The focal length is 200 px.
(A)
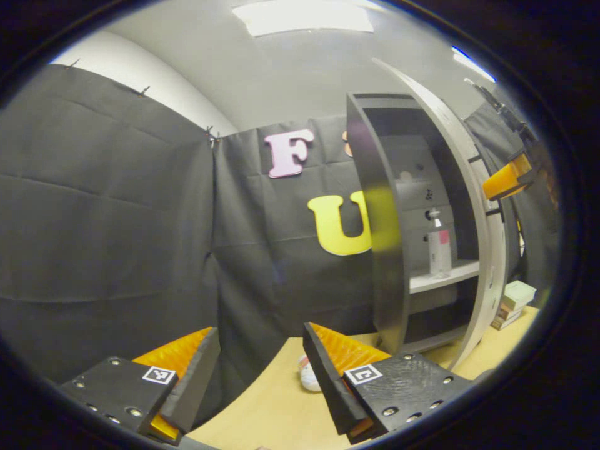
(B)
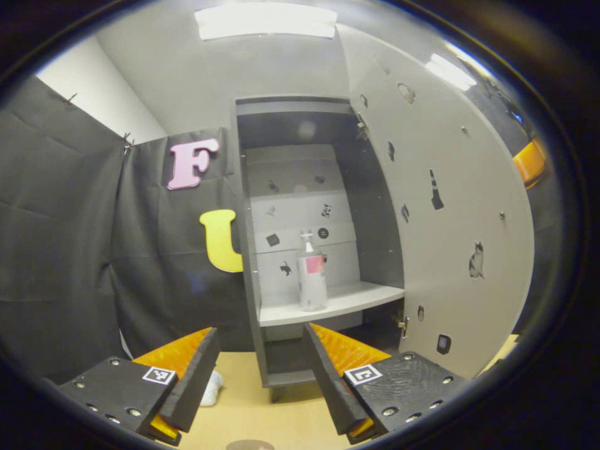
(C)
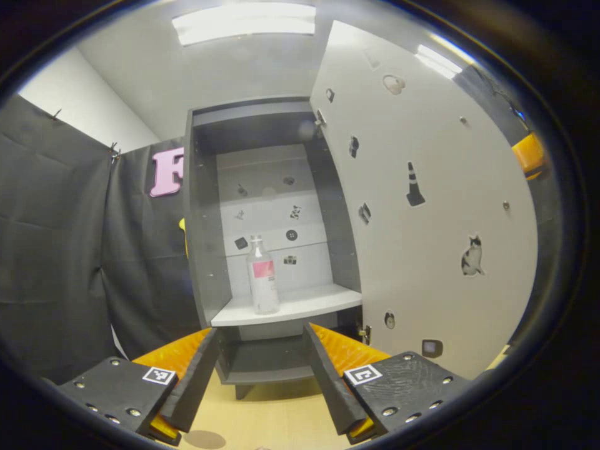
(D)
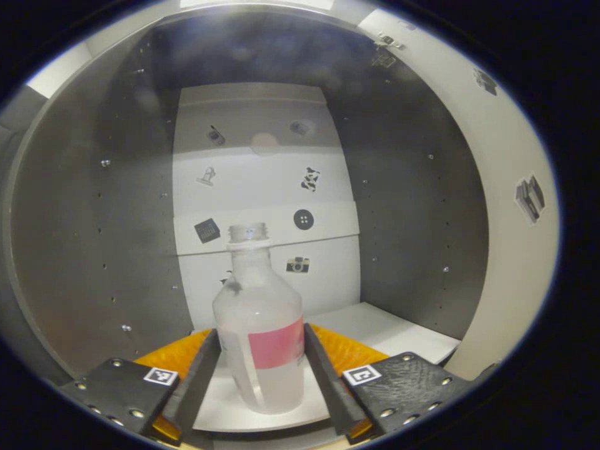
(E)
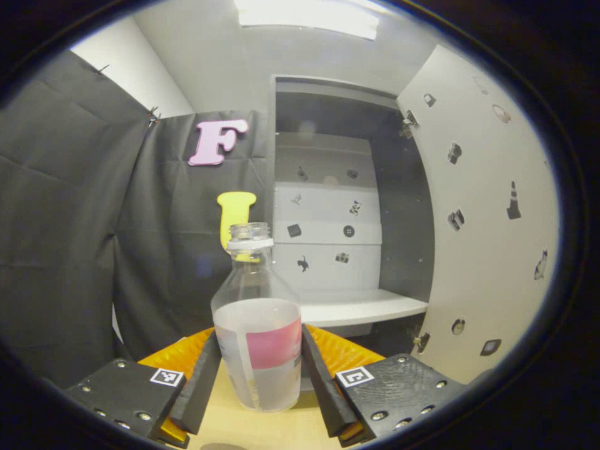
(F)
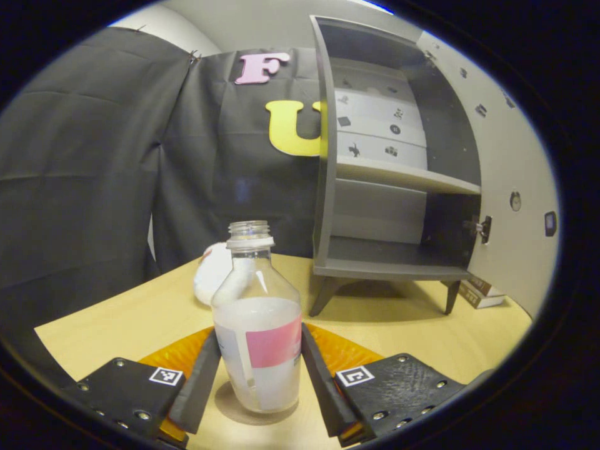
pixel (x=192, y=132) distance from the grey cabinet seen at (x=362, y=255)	966mm
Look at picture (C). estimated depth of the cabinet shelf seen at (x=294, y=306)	466mm
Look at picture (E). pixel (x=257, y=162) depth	934mm
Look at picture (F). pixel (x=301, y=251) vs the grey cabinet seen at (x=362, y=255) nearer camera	the grey cabinet seen at (x=362, y=255)
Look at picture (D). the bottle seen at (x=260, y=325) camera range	100mm
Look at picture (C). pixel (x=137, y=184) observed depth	874mm
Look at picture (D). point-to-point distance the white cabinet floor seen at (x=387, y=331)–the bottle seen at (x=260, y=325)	279mm
